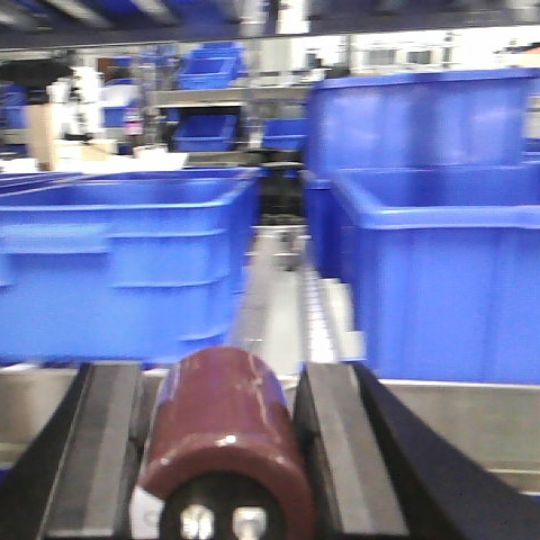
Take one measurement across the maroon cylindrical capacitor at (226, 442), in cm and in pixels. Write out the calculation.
True size ≈ 2.5 cm
Edge pixels: (149, 441), (295, 443)
Apparent size = sqrt((295 - 149)^2 + (443 - 441)^2) = 146 px
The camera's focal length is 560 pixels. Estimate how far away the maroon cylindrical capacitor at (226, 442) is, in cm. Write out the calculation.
Depth = focal length * true size / apparent size = 560 * 2.5 / 146 = 9.6 cm
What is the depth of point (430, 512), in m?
0.074
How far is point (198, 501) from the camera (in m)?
0.088
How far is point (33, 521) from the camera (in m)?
0.075
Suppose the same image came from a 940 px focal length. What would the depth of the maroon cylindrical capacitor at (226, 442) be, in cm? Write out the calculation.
Depth = focal length * true size / apparent size = 940 * 2.5 / 146 = 16.1 cm
